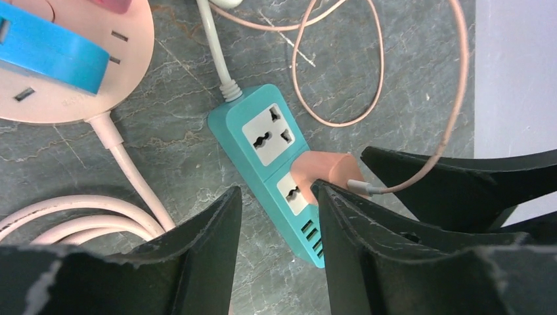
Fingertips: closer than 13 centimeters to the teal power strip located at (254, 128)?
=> yes
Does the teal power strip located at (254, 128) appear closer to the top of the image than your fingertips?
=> yes
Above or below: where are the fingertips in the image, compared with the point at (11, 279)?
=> above
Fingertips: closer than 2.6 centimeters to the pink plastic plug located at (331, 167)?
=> no
